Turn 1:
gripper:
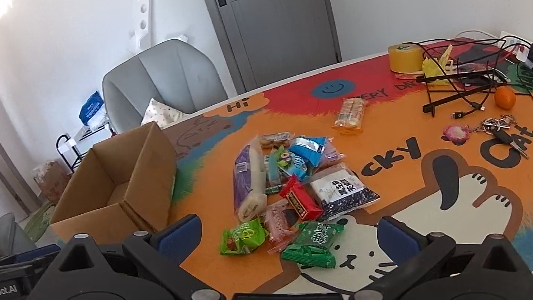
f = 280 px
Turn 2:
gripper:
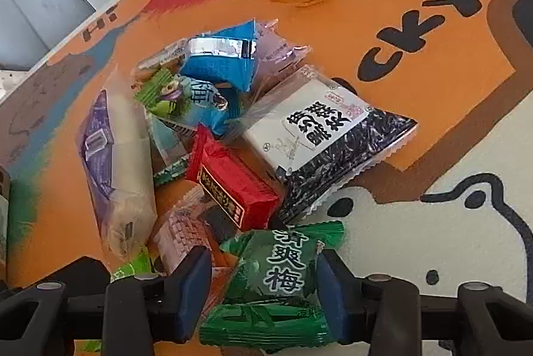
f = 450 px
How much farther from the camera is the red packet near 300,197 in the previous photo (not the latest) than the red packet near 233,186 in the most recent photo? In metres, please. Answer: 0.114
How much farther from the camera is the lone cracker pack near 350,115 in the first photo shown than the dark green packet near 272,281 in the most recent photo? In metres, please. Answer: 0.273
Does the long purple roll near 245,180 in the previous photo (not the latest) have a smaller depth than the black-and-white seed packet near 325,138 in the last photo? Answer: No
